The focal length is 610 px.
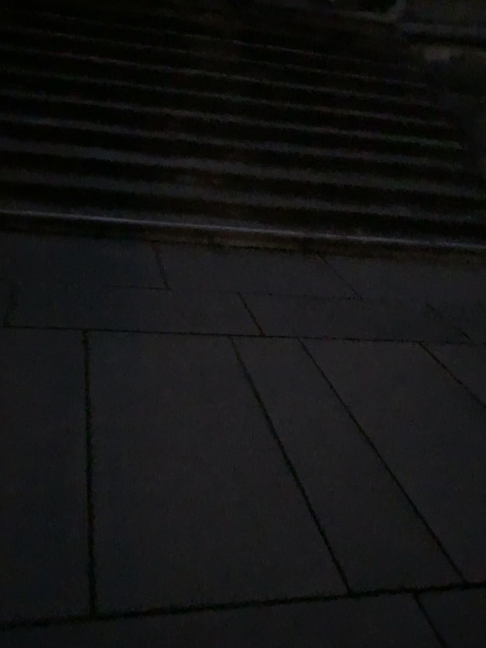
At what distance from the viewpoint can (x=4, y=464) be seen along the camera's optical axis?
207 cm

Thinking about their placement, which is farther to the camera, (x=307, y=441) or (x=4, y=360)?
(x=4, y=360)

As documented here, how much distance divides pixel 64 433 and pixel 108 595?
0.77 meters

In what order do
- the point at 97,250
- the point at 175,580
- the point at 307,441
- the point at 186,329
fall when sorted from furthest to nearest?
the point at 97,250 → the point at 186,329 → the point at 307,441 → the point at 175,580

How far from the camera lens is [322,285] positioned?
4.33 metres

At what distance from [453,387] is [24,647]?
7.85 ft

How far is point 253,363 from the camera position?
10.0 feet

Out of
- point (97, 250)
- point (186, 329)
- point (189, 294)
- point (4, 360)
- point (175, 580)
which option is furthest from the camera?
point (97, 250)

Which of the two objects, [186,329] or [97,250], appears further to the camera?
[97,250]

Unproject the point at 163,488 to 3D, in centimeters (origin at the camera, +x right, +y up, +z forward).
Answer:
(-28, -57, 211)

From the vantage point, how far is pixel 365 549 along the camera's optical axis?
200 cm

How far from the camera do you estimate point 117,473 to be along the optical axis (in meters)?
2.13

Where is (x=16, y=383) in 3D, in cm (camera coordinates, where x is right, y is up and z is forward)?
(-95, -25, 254)

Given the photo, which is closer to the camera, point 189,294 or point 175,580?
point 175,580

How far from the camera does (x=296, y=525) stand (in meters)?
2.05

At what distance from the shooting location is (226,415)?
2.60 metres

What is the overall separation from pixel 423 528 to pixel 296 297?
2.10 metres

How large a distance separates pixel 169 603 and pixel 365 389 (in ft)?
5.35

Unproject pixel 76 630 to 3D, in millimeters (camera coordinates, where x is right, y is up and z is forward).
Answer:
(-428, -788, 1558)

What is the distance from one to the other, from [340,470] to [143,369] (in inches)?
39.9

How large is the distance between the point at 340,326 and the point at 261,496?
1735 millimetres

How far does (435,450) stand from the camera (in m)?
2.61

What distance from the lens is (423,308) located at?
13.8ft
